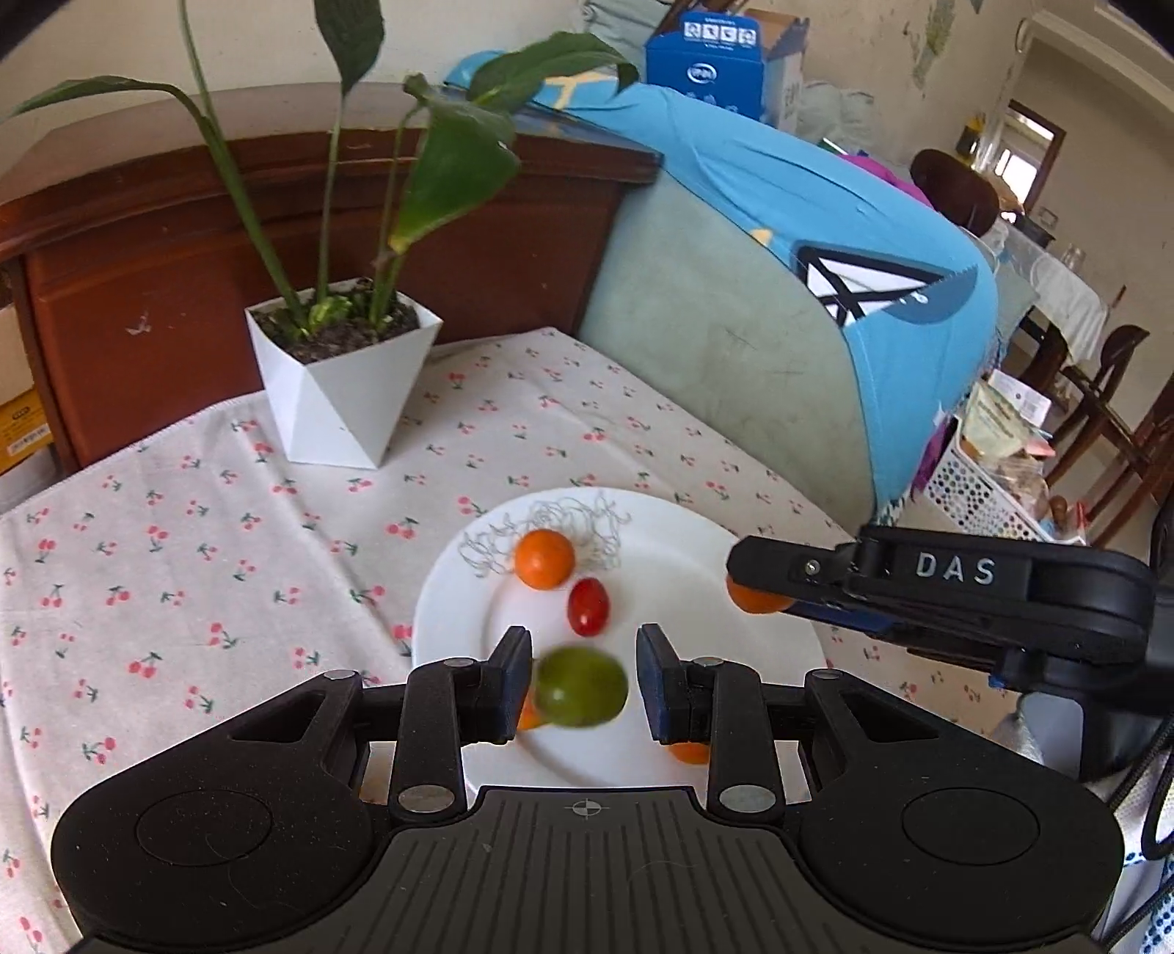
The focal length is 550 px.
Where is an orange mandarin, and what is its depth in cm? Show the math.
Location: (544, 558)
Endpoints: (518, 540), (568, 579)
Apparent span = √((568 - 518)² + (579 - 540)²) = 63 px
Real span ≈ 3.0 cm
Distance from the camera = focal length × real span / apparent span = 550 × 3.0 / 63 = 26.2 cm
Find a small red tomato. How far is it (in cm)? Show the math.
Location: (589, 606)
Endpoints: (566, 607), (610, 607)
Apparent span = 610 - 566 = 44 px
Real span ≈ 2.1 cm
Distance from the camera = focal length × real span / apparent span = 550 × 2.1 / 44 = 26.2 cm
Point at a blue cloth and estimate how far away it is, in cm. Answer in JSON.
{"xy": [844, 243], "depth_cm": 33.0}
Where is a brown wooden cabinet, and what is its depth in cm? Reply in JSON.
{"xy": [147, 294], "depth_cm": 20.4}
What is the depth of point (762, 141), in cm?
34.0
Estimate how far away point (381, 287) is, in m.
0.256
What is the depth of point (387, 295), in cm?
26.1
